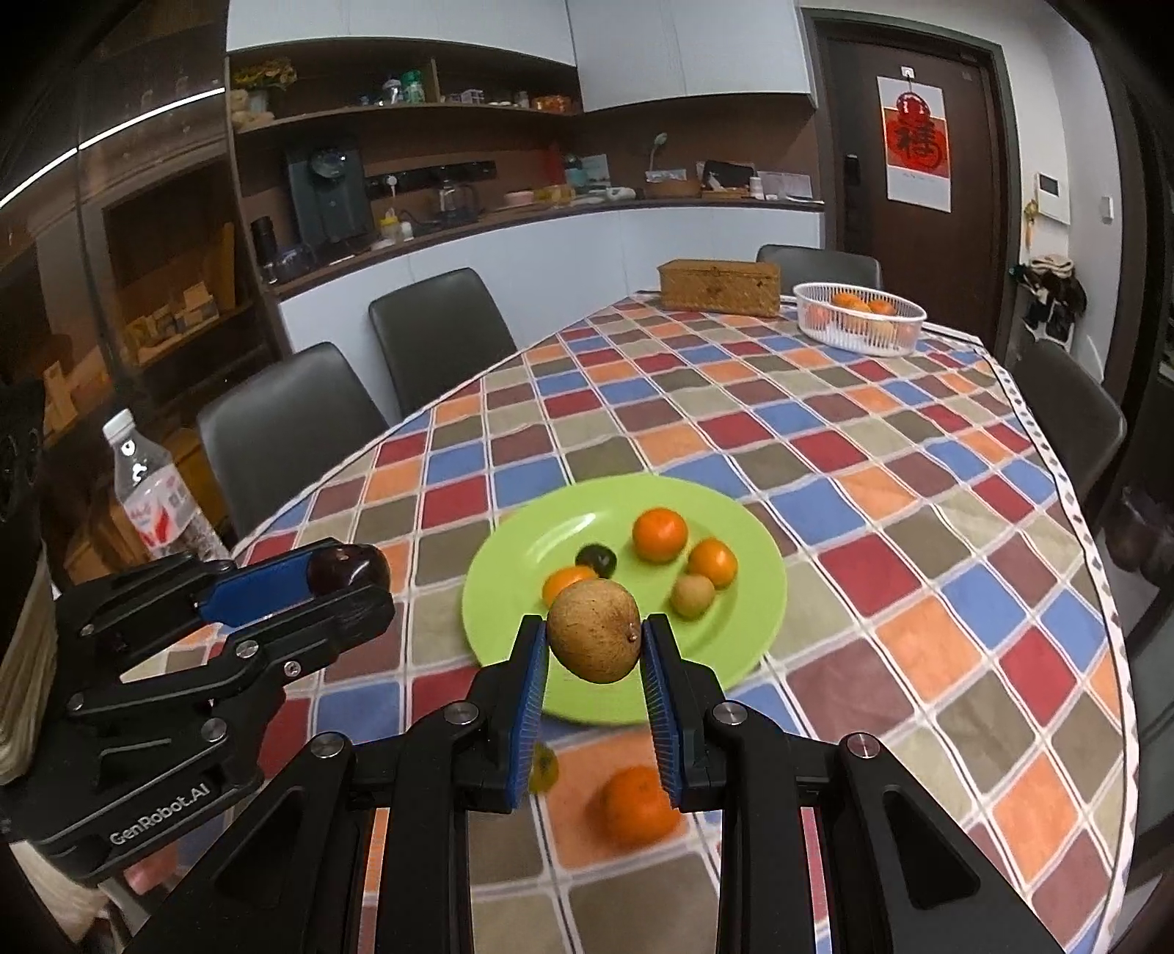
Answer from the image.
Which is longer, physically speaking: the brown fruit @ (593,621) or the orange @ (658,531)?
orange
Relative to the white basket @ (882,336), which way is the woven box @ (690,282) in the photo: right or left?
left
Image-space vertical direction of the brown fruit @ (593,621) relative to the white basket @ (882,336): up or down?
down
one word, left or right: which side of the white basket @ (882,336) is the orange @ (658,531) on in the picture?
left
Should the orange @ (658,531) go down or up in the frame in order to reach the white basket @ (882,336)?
up
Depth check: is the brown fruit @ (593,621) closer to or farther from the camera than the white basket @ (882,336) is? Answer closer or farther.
closer
